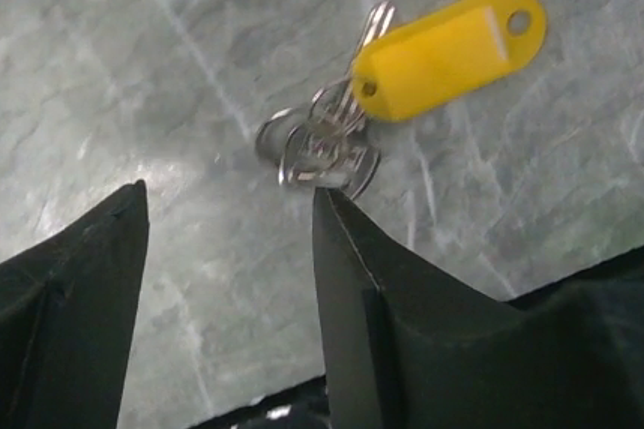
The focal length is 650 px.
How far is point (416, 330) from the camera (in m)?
0.064
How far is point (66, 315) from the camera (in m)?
0.090
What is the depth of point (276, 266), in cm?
18.3
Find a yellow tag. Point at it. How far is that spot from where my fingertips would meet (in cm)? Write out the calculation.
Where the fingertips would meet: at (231, 202), depth ≈ 14.9 cm
Yellow tag: at (445, 54), depth ≈ 15.6 cm
Ahead = object depth - fingertip depth = 15.6 - 14.9 = 0.7 cm
Right of the fingertips ≈ 5.1 cm
Down from the fingertips ≈ -3.4 cm
Distance = √(ahead² + right² + down²) = √(0.7² + 5.1² + (-3.4)²) = 6.2 cm
